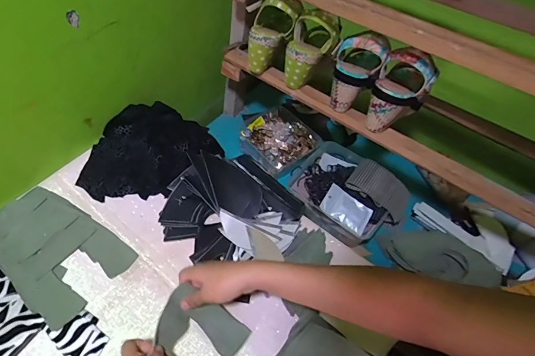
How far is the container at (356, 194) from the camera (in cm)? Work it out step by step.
Edges: (307, 157), (397, 224)
Real span: about 24.8 cm
Span in the image = sqrt((397 - 307)^2 + (224 - 157)^2) = 112 px
Focal length: about 350 px
Depth = focal length * real span / span in the image = 350 * 24.8 / 112 = 77.5 cm
